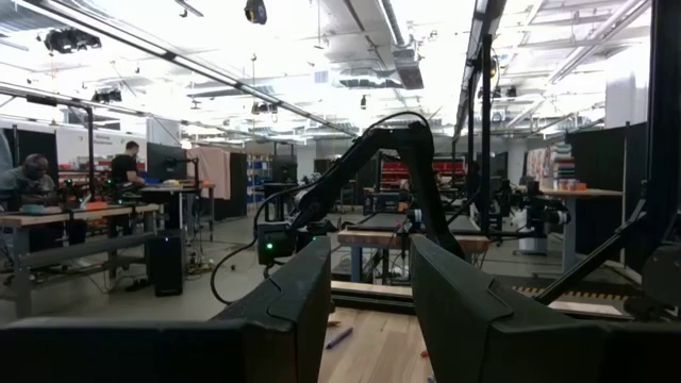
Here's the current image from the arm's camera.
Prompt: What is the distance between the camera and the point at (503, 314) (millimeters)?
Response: about 60 millimeters

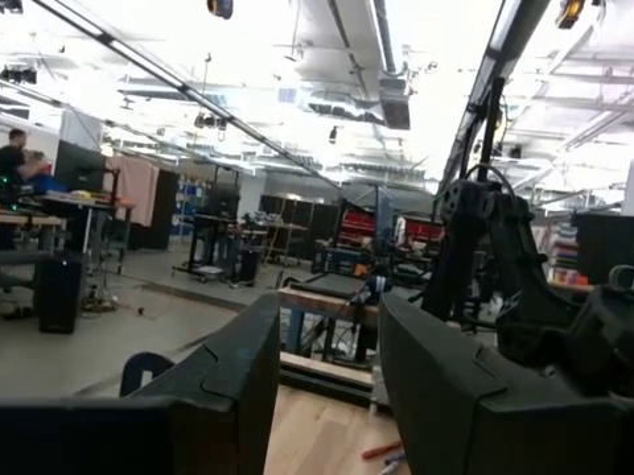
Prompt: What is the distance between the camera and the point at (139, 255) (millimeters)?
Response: about 6177 millimeters

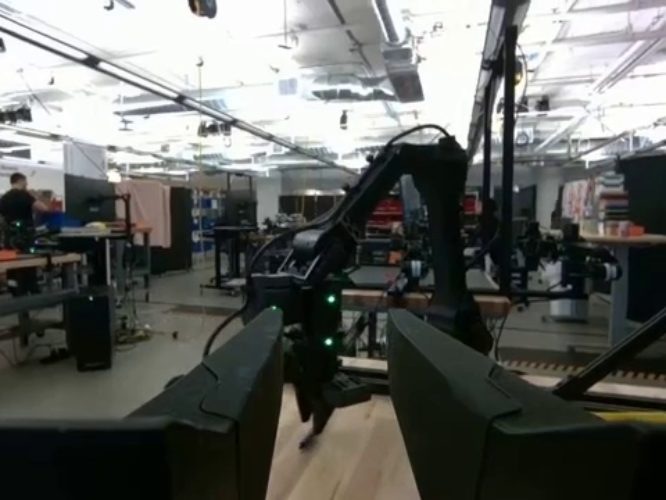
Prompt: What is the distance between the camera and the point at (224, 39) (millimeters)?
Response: about 4457 millimeters

